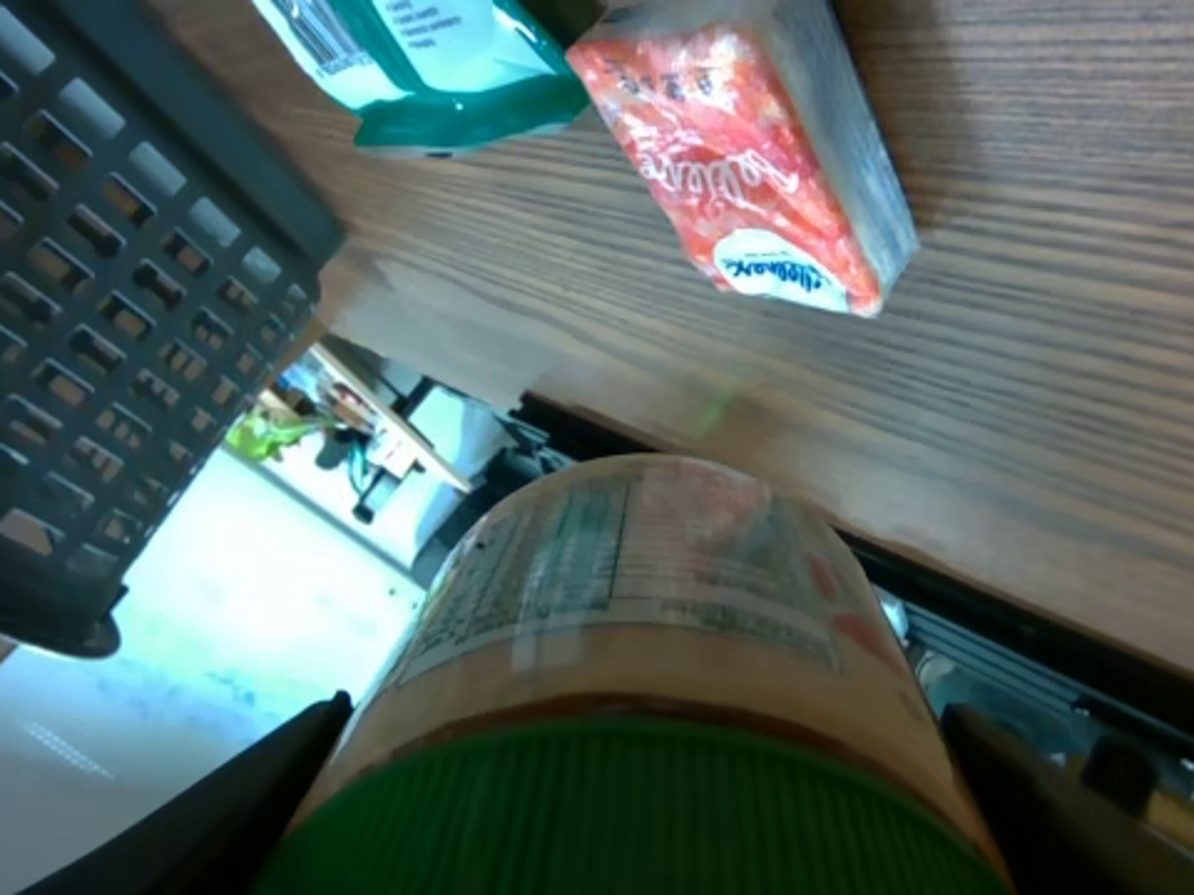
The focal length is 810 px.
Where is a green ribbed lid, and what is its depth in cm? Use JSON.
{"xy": [583, 806], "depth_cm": 5.8}
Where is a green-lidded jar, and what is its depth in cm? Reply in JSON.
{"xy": [643, 724], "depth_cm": 6.4}
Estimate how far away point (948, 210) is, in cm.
17.6
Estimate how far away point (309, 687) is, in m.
2.868
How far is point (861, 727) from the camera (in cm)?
7.0
